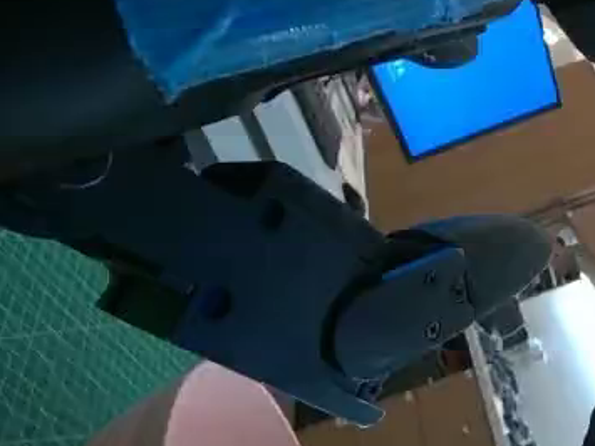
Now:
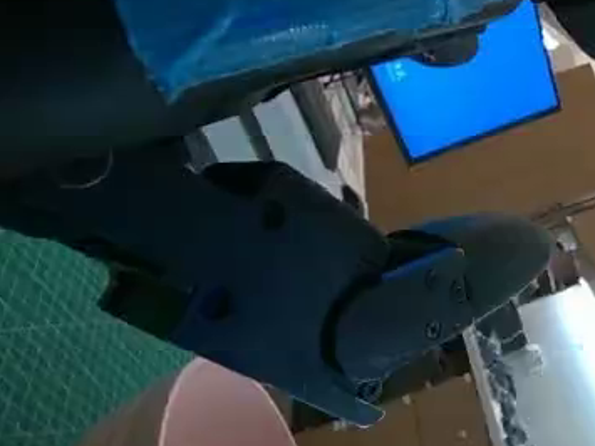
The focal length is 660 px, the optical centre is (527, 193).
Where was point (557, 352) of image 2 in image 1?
[558, 349]
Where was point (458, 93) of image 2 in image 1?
[458, 89]
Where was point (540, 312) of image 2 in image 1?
[541, 308]
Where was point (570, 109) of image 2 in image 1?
[570, 105]
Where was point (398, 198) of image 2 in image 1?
[398, 196]
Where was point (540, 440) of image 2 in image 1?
[542, 436]
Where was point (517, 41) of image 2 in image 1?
[516, 38]
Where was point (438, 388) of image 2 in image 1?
[440, 384]
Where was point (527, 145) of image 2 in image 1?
[527, 140]
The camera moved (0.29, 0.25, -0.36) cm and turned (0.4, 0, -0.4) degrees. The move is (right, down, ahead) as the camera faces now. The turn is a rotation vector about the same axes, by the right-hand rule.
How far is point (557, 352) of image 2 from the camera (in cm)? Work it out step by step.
In image 1: (558, 349)
Lens distortion: small
Corrected for the turn = (558, 349) rotated by (-0.4, 0, 0.4) degrees = (557, 354)
Shift in y = 354 − 352 = 2 px, too small to triangulate
Depth ≈ 311.2 cm
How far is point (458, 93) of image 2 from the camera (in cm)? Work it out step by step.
In image 1: (458, 89)
Lens distortion: small
Corrected for the turn = (458, 89) rotated by (-0.4, 0, 0.4) degrees = (459, 93)
Shift in x = 459 − 458 = 1 px, too small to triangulate
Depth ≈ 135.3 cm
